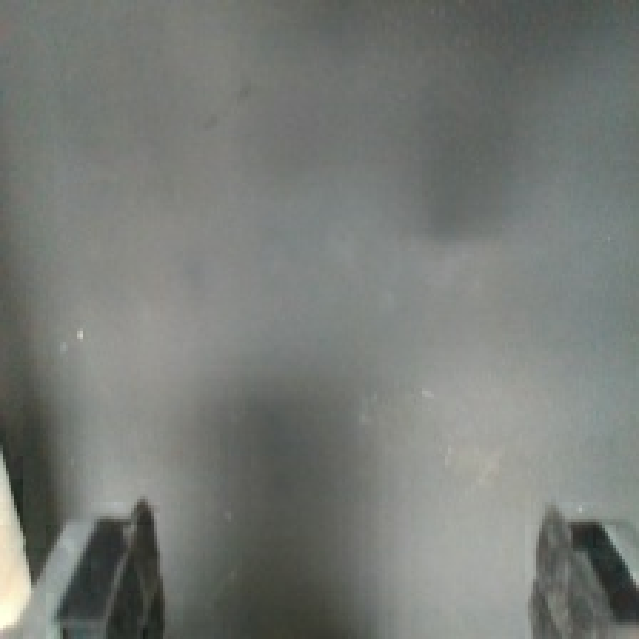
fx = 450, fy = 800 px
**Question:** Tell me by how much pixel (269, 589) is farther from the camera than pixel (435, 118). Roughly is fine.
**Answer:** 33 millimetres

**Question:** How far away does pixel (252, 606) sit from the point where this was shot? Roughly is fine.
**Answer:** 143 millimetres

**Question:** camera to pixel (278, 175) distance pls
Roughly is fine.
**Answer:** 113 millimetres

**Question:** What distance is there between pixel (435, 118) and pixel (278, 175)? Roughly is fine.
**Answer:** 39 millimetres

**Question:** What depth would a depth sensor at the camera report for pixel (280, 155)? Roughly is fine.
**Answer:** 112 millimetres

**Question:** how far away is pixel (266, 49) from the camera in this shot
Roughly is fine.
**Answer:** 107 millimetres

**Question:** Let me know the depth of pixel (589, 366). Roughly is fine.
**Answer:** 121 millimetres

